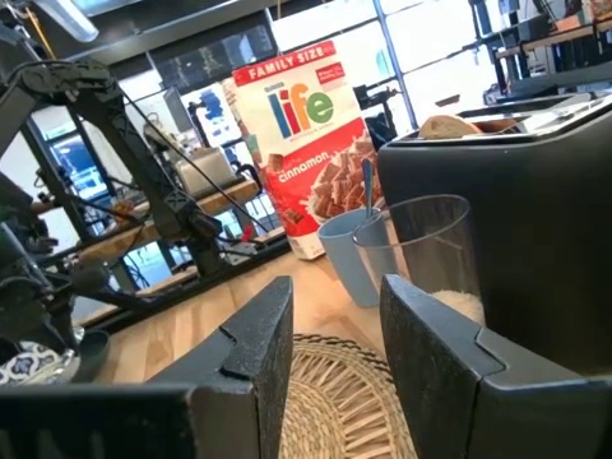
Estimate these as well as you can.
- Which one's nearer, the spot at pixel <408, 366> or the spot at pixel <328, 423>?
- The spot at pixel <408, 366>
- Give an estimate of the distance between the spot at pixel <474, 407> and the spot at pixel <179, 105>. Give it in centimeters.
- ~426.1 cm
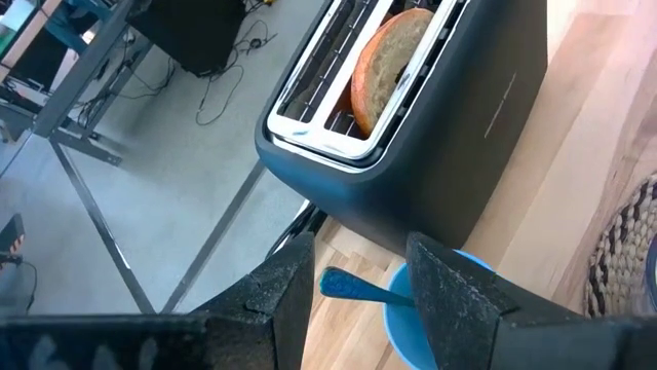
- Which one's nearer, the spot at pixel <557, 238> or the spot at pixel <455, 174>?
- The spot at pixel <455, 174>
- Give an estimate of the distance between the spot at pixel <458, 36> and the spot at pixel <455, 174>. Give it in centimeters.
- ~8.4 cm
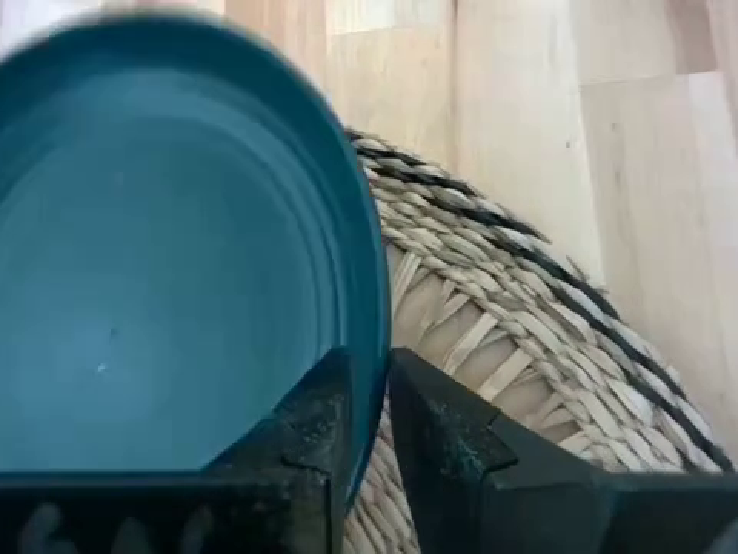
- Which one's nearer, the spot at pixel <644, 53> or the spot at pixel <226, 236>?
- The spot at pixel <226, 236>
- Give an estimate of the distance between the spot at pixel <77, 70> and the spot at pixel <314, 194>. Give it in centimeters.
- ~10.0 cm
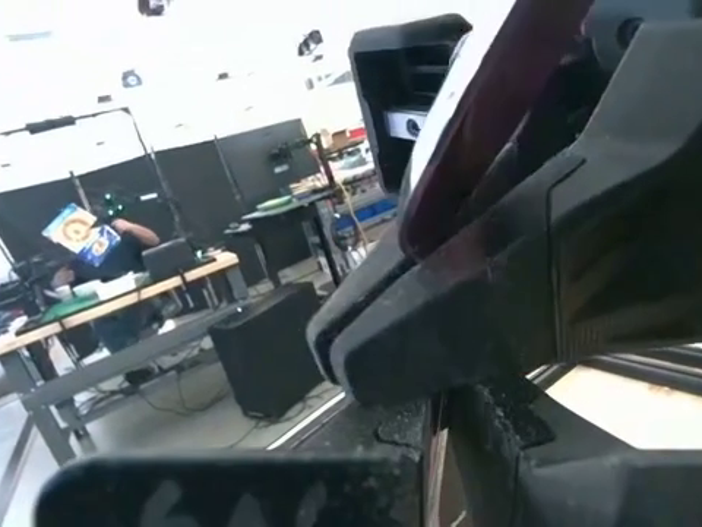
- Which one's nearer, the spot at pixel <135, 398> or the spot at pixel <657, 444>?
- The spot at pixel <657, 444>
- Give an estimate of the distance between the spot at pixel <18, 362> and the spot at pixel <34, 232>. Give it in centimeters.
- ~117.6 cm
